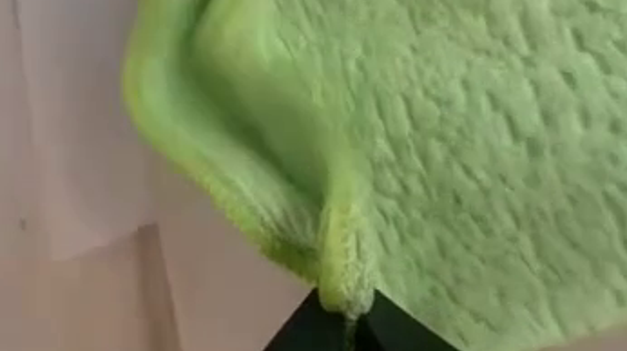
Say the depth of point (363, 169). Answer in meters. 0.118 m.
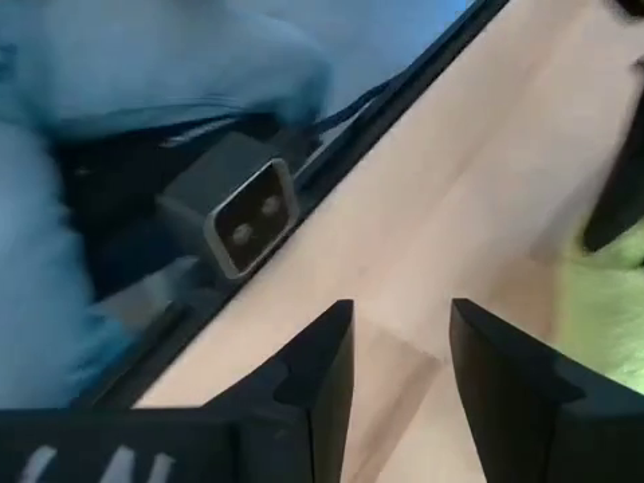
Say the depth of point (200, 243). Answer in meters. 0.174 m.
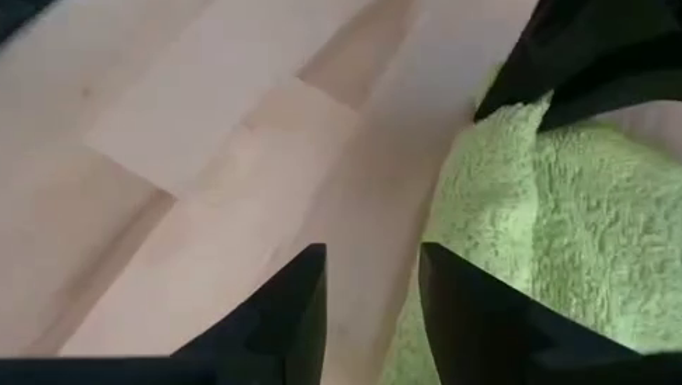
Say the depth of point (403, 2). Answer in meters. 0.226 m.
